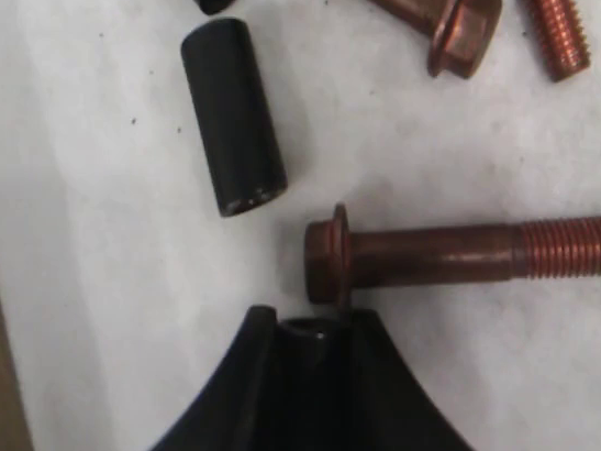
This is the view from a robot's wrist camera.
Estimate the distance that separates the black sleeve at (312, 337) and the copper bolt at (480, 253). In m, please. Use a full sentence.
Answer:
The actual distance between the black sleeve at (312, 337) and the copper bolt at (480, 253) is close to 0.038 metres.
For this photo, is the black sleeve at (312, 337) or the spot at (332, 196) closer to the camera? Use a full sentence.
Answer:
Depth-wise, of the black sleeve at (312, 337) and the spot at (332, 196), the nearer is the black sleeve at (312, 337).
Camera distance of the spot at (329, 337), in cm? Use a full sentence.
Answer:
The spot at (329, 337) has a depth from the camera of 10.3 centimetres.
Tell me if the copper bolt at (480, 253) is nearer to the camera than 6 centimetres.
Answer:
No.
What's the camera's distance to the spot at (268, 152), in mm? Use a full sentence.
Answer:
From the lens, the spot at (268, 152) is about 118 millimetres away.
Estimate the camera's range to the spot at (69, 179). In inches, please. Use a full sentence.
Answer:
The spot at (69, 179) is at a depth of 5.7 inches.
